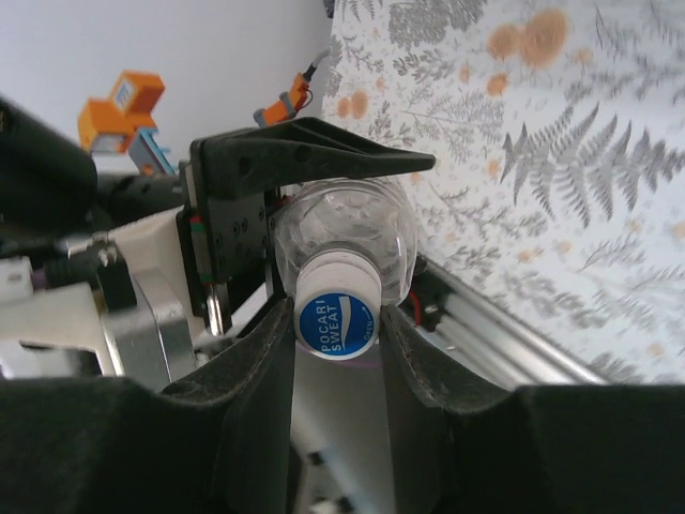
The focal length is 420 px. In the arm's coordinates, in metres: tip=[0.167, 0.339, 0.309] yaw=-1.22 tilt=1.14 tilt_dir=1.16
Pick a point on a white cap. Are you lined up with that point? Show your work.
White cap: at (338, 289)
Where the gripper would land if lowered straight down: (684, 240)
Gap right in the image ≈ 0.010 m (as if seen from straight overhead; perspective puts the point's pixel left of the landing spot)
Gap up in the image ≈ 0.011 m (as if seen from straight overhead; perspective puts the point's pixel below the landing spot)
Image right, in the arm's axes = (cos(yaw), sin(yaw)) = (cos(-1.22), sin(-1.22)) = (0.344, -0.939)
Image up, in the arm's axes = (-sin(yaw), cos(yaw)) = (0.939, 0.344)
Move = gap right × image right + gap up × image up = 0.010 × (0.344, -0.939) + 0.011 × (0.939, 0.344) = (0.014, -0.006) m
Goal = tip + move = (0.167, 0.339) + (0.014, -0.006) = (0.181, 0.333) m
Distance to move = √(0.014² + (-0.006)²) = 0.015 m
Lined up (within 0.02 m)? 0.015 < 0.02, so yes
